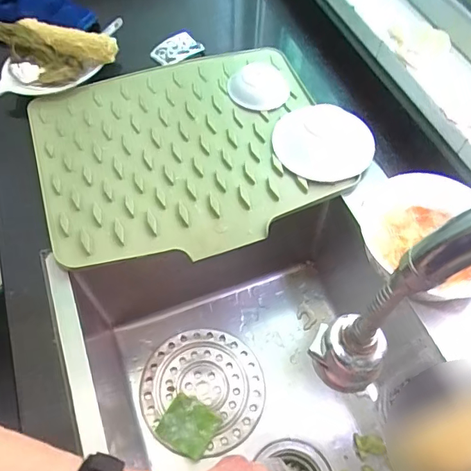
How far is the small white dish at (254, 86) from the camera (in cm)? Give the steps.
Endpoints: (227, 89), (290, 89)
Real span ≈ 9.3 cm
Apparent span = 290 - 227 = 63 px
Focal length ≈ 450 px
Distance from the camera = focal length * real span / apparent span = 450 * 9.3 / 63 = 66.4 cm
